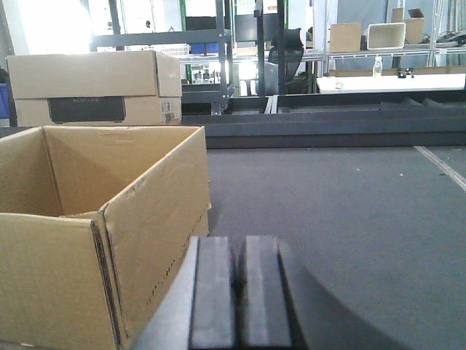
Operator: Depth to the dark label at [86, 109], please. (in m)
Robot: 1.12 metres.
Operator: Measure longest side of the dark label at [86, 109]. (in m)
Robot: 0.25 metres.
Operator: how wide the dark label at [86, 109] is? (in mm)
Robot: 79 millimetres.
